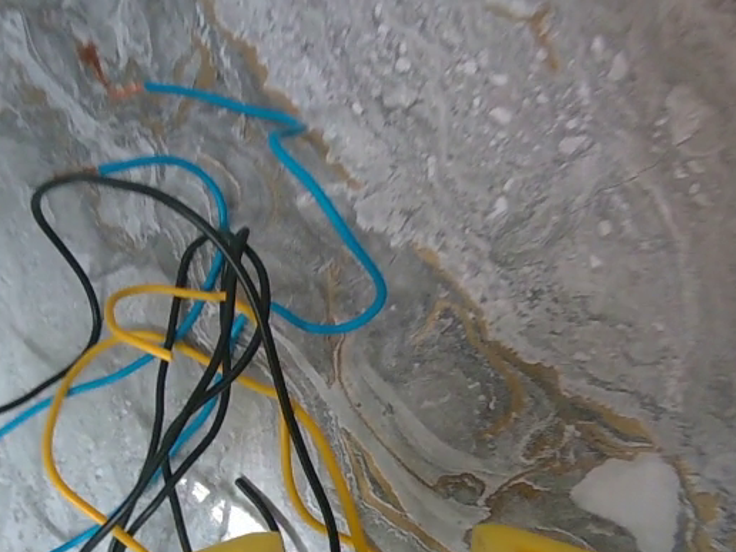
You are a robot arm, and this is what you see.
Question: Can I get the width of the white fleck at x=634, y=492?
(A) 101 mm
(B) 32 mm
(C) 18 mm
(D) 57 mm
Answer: (C) 18 mm

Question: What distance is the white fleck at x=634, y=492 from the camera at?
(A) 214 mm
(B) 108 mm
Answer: (B) 108 mm

